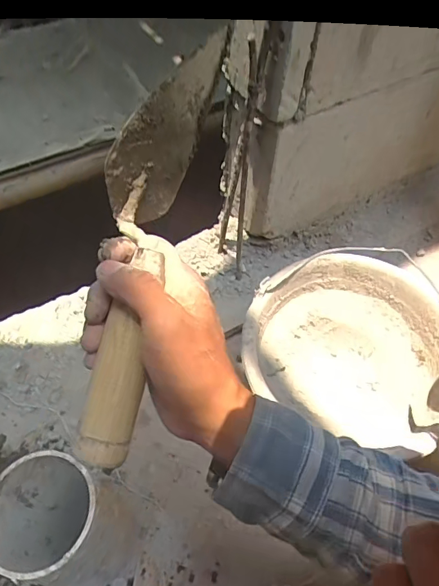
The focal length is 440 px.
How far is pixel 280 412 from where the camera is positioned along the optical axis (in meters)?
0.267

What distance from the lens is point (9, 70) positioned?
896 millimetres

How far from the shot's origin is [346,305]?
0.561 m

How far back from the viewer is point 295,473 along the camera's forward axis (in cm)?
25.1

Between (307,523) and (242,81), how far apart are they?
448mm

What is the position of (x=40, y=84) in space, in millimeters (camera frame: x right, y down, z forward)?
(-369, -428, 910)

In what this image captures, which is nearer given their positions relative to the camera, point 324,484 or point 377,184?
point 324,484

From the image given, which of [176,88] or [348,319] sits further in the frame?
[348,319]

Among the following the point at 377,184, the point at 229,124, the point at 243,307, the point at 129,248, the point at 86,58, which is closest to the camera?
the point at 129,248

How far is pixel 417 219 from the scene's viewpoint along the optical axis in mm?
801

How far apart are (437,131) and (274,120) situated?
1.257 feet

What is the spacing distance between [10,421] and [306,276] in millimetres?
400

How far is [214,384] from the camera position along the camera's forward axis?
247mm

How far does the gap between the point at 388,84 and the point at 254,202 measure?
0.722 ft

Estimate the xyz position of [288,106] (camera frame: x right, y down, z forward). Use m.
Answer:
(0.074, -0.200, 0.476)

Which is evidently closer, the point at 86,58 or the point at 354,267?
the point at 354,267

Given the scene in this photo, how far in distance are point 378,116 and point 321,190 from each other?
0.404 feet

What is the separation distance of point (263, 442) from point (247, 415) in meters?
0.017

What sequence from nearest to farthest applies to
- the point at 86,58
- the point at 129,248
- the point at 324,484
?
the point at 324,484 → the point at 129,248 → the point at 86,58

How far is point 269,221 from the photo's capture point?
2.031 feet

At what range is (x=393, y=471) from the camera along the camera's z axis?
276mm

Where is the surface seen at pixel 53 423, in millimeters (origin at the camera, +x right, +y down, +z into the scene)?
(-204, 160, 543)

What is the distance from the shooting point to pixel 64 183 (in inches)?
32.59
